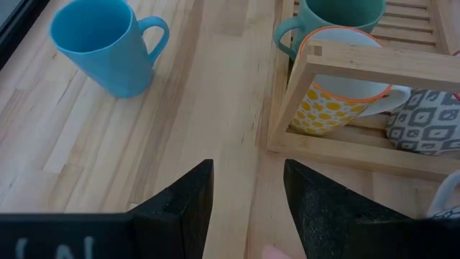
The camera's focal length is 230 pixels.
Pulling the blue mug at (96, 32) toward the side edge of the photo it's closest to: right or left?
left
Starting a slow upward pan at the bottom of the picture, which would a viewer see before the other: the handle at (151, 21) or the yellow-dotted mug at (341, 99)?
the yellow-dotted mug
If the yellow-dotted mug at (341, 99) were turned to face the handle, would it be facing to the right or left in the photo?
left
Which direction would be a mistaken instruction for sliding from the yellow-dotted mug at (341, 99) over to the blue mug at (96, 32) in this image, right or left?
right
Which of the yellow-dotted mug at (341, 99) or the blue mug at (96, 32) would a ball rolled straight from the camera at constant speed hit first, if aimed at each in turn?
the yellow-dotted mug
